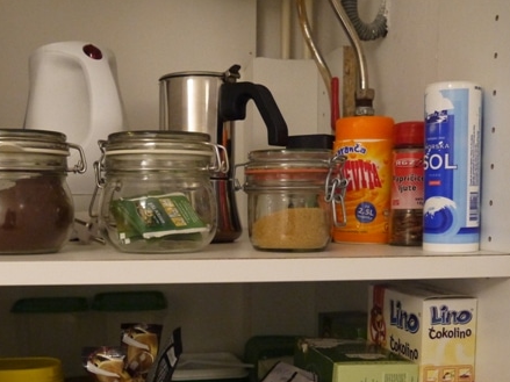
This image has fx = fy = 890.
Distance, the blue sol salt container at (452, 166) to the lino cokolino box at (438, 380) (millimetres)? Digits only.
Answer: 203
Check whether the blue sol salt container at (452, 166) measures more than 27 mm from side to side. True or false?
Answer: True
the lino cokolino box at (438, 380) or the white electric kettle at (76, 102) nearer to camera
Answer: lino cokolino box
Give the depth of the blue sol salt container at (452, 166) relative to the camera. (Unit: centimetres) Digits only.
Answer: 81.4
